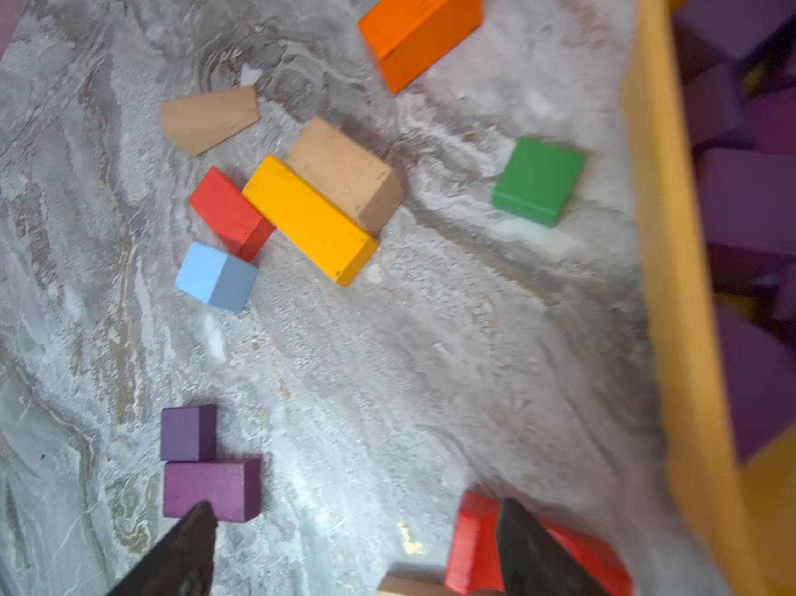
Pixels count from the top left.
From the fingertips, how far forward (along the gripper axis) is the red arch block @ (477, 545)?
2.5cm
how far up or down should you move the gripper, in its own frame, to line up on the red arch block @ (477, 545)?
4.8cm down
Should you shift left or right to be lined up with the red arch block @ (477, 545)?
right
